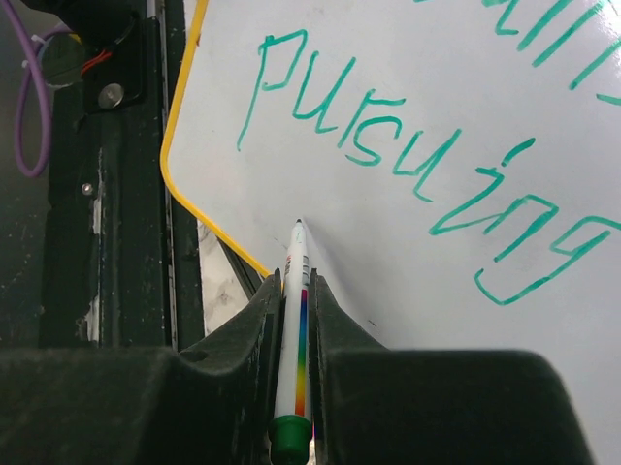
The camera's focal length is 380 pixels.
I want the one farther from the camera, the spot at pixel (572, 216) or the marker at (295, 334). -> The spot at pixel (572, 216)
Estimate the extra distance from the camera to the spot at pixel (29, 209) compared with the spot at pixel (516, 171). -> Approx. 22.0 cm
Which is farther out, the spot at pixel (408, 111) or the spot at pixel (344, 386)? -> The spot at pixel (408, 111)
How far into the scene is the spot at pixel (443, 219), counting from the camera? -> Approx. 18.5 cm
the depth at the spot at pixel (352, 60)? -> Approx. 18.1 cm
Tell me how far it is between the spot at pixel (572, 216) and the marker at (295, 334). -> Approx. 12.8 cm
